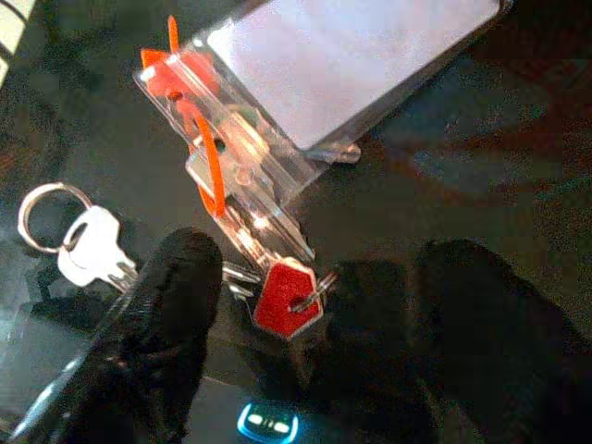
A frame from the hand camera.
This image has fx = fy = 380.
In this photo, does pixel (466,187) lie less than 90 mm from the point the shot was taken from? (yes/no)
No
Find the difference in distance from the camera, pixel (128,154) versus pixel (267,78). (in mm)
21 mm
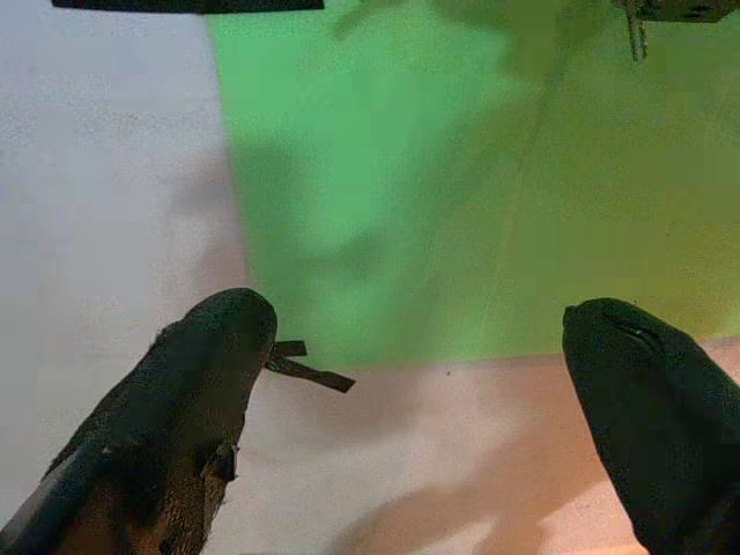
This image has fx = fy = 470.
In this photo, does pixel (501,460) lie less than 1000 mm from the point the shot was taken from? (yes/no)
Yes
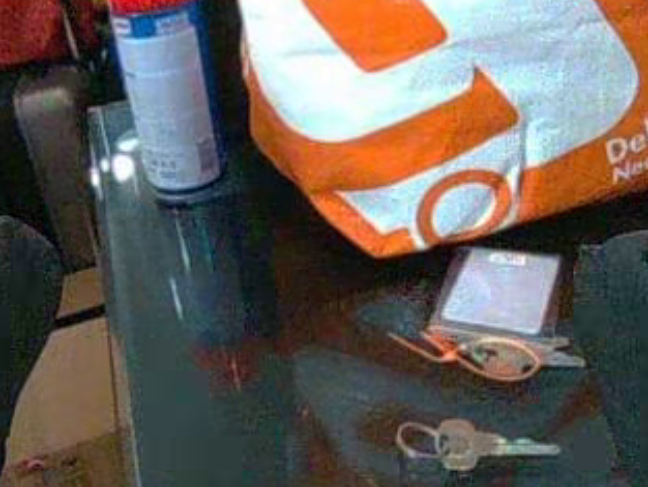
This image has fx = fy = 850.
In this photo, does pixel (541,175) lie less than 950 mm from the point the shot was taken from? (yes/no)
Yes
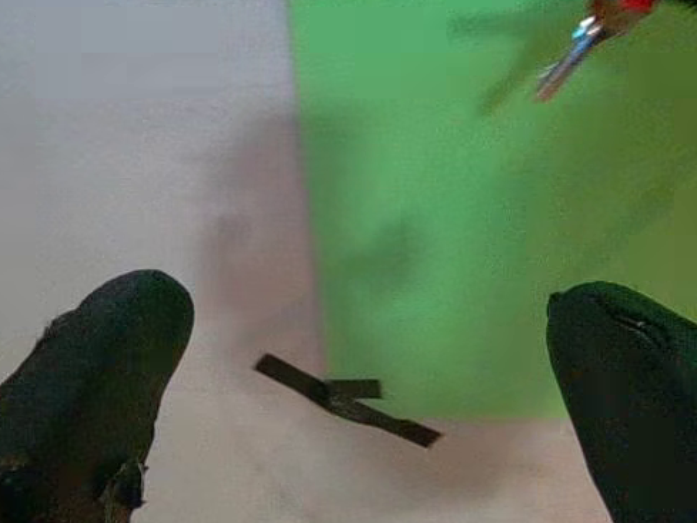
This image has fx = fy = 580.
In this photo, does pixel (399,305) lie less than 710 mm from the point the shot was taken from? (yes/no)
Yes
